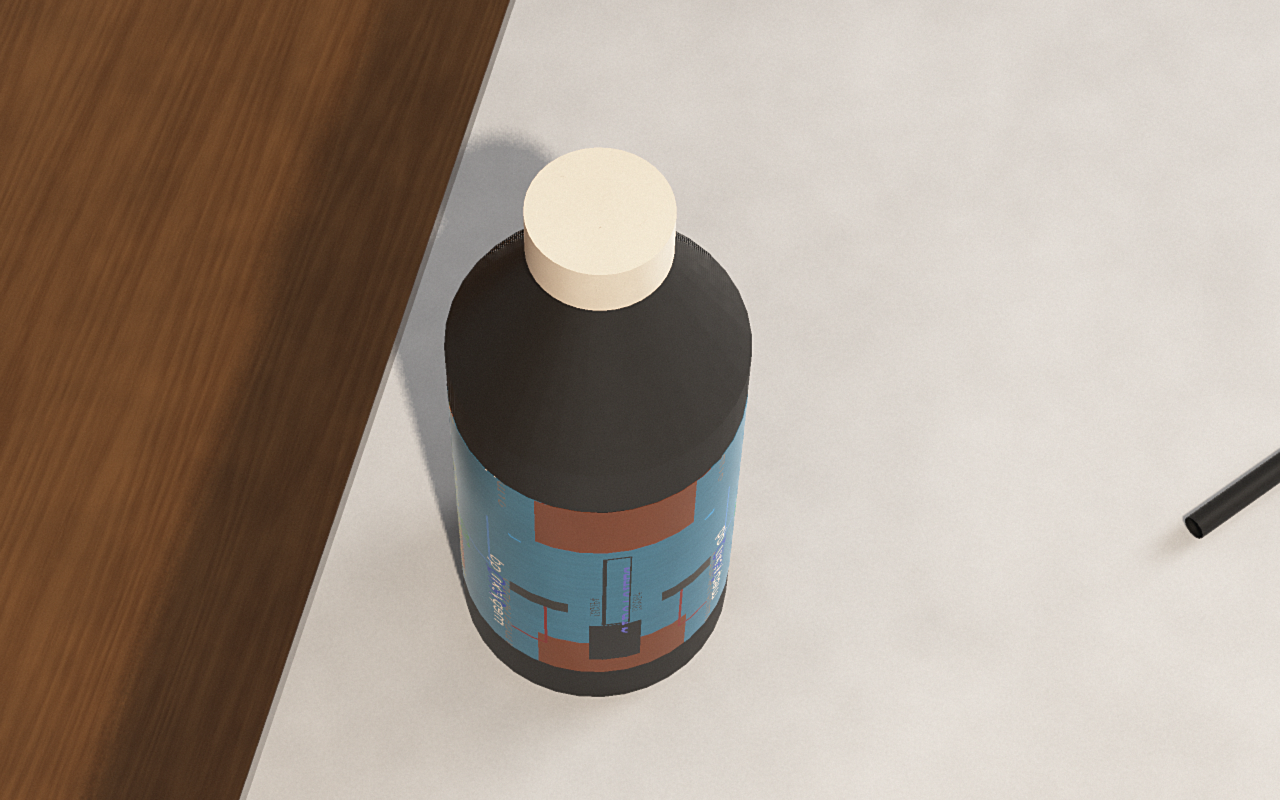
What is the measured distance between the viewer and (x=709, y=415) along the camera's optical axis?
559 mm

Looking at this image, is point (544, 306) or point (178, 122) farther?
point (178, 122)

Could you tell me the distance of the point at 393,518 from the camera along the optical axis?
2.217ft

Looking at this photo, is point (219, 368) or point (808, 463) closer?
point (808, 463)

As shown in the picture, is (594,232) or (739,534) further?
(739,534)

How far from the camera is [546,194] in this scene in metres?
0.53

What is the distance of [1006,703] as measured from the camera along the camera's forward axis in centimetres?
65.4

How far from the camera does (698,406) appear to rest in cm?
55.6

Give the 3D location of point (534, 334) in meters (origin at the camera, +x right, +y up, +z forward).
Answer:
(-0.021, 0.013, 0.544)

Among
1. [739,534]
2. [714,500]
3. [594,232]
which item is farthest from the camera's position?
[739,534]

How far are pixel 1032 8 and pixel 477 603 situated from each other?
0.809ft

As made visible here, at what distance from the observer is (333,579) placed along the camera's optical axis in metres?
0.67

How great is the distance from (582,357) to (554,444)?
2.1 cm

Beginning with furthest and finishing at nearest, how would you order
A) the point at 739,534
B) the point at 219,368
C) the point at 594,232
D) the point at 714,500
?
the point at 219,368 → the point at 739,534 → the point at 714,500 → the point at 594,232

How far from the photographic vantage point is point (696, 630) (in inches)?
25.41

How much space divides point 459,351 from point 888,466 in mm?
161

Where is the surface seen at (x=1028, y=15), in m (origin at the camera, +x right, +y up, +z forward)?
(0.109, 0.108, 0.759)

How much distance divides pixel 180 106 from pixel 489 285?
959 mm

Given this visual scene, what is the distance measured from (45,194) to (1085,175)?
0.84 metres

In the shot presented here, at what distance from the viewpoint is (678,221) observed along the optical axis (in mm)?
722

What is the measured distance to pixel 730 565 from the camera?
2.202 feet

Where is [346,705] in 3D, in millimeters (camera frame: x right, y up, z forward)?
(-71, -74, 650)

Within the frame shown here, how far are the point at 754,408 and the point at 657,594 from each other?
0.10m
